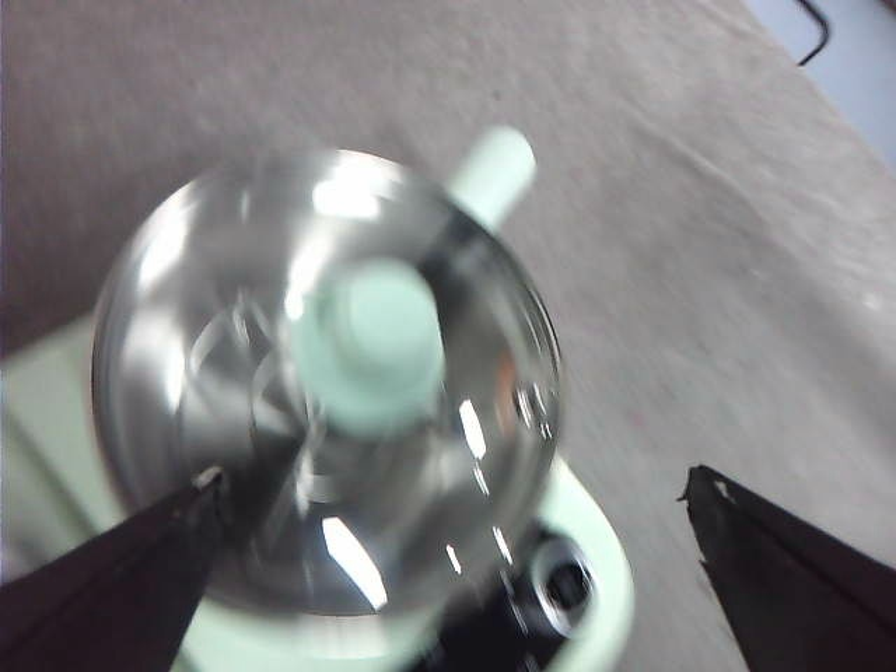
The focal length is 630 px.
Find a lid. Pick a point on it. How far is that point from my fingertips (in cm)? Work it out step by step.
Where the fingertips would meet: at (463, 489), depth ≈ 12.3 cm
Lid: at (312, 252), depth ≈ 23.3 cm
Forward = object depth - fingertip depth = 23.3 - 12.3 = 11.0 cm
Right of the fingertips ≈ -5.4 cm
Down from the fingertips ≈ -6.0 cm
Total distance = √(forward² + right² + down²) = √(11.0² + (-5.4)² + (-6.0)²) = 13.6 cm
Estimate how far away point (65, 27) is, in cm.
38.2
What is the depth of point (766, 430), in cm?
46.7
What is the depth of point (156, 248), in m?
0.204
